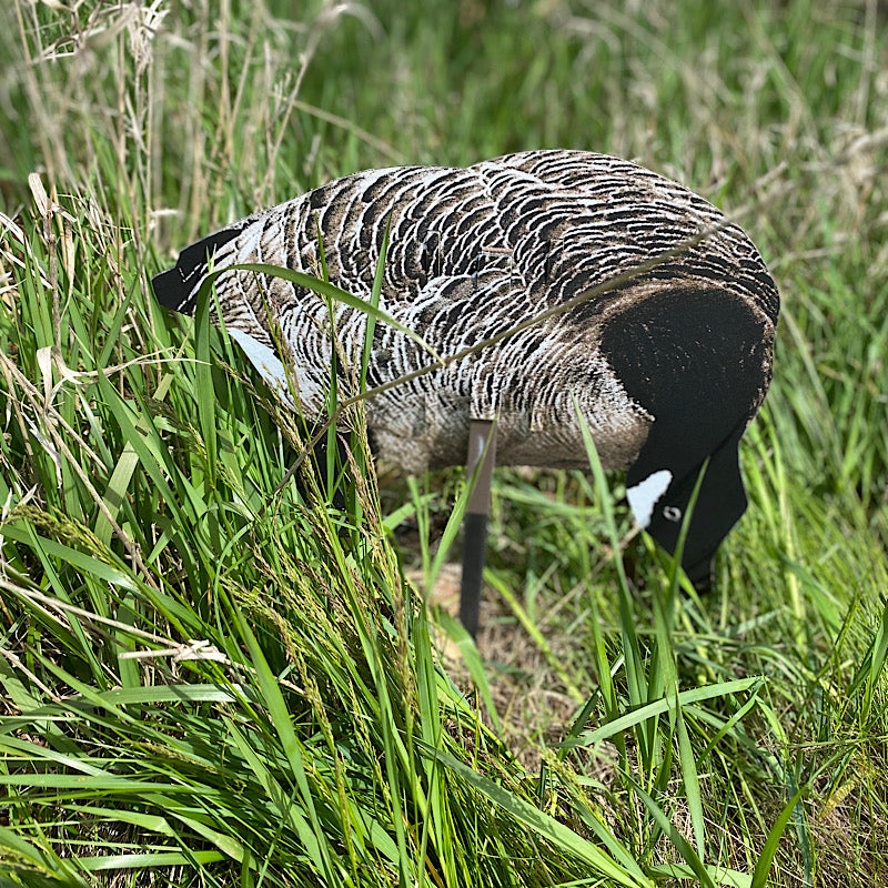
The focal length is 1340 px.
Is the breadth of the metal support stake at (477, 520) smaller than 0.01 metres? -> No.
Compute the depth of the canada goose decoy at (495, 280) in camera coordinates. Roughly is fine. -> Close to 1.1 metres.
